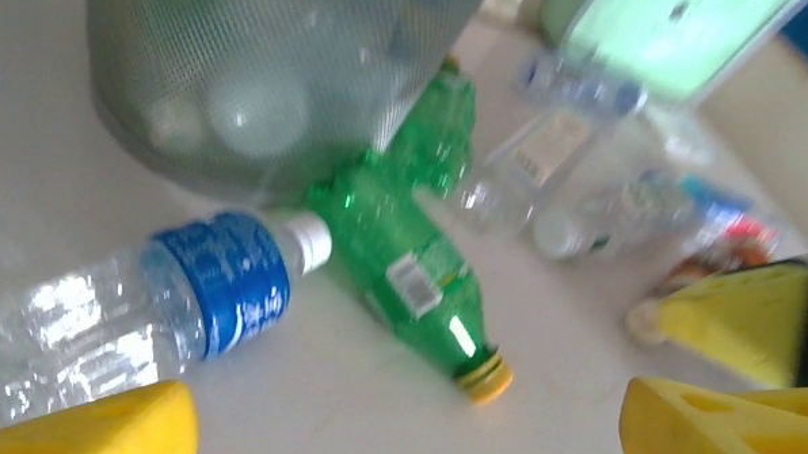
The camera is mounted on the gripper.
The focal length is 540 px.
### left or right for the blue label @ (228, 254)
Left, I think.

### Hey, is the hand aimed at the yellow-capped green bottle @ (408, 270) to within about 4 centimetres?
No

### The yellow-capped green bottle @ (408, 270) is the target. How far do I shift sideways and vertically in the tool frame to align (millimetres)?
Go 2 millimetres to the right and 83 millimetres down.

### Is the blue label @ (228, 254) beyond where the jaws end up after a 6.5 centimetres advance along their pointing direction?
Yes

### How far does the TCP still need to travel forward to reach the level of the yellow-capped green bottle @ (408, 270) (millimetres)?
Approx. 177 millimetres.

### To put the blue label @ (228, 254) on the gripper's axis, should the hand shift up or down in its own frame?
For pointing at the blue label @ (228, 254), the required vertical shift in the gripper frame is down.

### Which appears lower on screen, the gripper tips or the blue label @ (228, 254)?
In the photo, the gripper tips appear lower than the blue label @ (228, 254).

